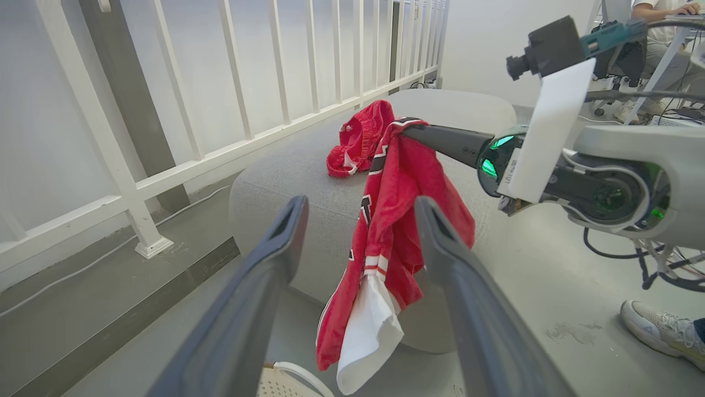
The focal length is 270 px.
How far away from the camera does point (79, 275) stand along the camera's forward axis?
2.083 feet

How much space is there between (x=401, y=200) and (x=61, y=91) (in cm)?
91.1

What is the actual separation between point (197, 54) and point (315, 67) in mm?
426

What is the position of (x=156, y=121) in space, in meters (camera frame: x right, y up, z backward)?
(-0.598, 0.211, -0.807)

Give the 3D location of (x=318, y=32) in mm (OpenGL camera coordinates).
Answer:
(-154, 704, -1197)

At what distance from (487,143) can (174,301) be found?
2.500ft

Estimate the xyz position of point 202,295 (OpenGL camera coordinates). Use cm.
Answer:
(-38.1, -26.9, -67.5)

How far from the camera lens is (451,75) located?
257.6 centimetres

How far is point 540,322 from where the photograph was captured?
63.4 cm

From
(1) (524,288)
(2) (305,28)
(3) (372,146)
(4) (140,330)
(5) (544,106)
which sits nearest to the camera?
(5) (544,106)

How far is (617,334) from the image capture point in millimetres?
602

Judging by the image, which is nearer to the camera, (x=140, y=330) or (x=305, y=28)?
(x=140, y=330)

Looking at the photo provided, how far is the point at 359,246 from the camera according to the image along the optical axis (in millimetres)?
240

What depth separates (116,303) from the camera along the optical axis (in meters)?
0.569

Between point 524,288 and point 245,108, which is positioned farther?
point 245,108

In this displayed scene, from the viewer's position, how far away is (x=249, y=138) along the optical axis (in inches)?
35.93

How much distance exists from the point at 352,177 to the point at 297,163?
13.5 cm

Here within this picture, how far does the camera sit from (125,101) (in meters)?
0.729

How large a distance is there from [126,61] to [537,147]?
95.9 centimetres

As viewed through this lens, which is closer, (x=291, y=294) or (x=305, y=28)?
(x=291, y=294)

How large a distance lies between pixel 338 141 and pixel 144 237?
0.559m

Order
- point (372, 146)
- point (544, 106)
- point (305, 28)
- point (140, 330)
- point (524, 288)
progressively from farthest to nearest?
1. point (305, 28)
2. point (524, 288)
3. point (140, 330)
4. point (372, 146)
5. point (544, 106)

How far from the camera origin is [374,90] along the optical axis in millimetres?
1683
